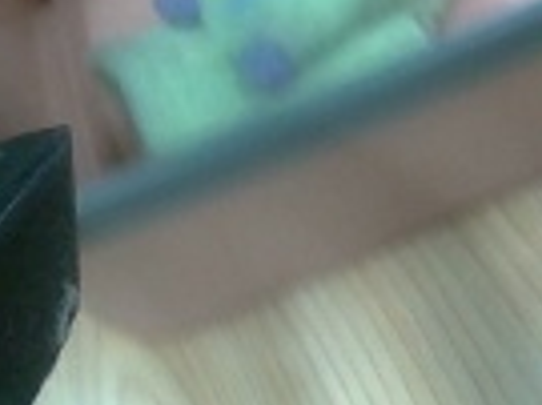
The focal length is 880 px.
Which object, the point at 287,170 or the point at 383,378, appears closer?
the point at 287,170

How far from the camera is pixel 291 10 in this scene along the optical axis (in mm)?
257

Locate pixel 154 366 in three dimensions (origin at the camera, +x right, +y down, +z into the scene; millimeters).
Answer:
(-34, 48, 261)

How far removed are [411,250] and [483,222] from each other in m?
0.023

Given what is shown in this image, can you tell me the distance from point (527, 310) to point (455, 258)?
0.083ft

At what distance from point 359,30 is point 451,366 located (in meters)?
0.100

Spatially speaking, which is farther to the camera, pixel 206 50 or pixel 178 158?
pixel 206 50

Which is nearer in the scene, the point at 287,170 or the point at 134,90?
the point at 287,170

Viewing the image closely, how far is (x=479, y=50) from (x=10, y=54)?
183mm

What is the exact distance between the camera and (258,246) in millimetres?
233

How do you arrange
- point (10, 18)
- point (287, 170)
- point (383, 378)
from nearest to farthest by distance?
point (287, 170) < point (383, 378) < point (10, 18)

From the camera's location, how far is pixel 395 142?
0.697 feet

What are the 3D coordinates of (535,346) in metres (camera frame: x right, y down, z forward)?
(0.071, 0.038, 0.234)

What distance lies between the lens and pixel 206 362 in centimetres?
25.8

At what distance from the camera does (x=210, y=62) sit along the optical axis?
0.269 meters

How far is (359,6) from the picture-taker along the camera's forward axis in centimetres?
25.5

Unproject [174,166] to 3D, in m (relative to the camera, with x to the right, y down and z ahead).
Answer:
(-0.021, -0.008, 0.189)

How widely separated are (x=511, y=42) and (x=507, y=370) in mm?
92

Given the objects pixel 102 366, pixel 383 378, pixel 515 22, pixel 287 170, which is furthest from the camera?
pixel 102 366

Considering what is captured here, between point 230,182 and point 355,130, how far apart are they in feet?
0.099

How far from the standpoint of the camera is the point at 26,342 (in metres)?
0.084

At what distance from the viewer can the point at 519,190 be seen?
25.8 cm

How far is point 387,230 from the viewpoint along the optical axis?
0.828 feet
